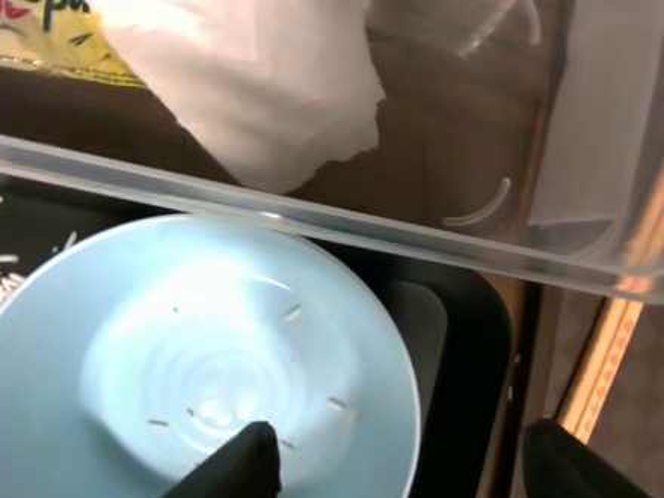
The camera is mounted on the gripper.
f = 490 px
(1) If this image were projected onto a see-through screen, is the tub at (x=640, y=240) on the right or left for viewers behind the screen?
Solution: Left
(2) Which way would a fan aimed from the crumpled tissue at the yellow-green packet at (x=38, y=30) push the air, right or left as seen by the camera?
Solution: Left
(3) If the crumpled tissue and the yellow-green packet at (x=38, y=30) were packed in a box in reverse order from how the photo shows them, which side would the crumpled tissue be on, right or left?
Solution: Left
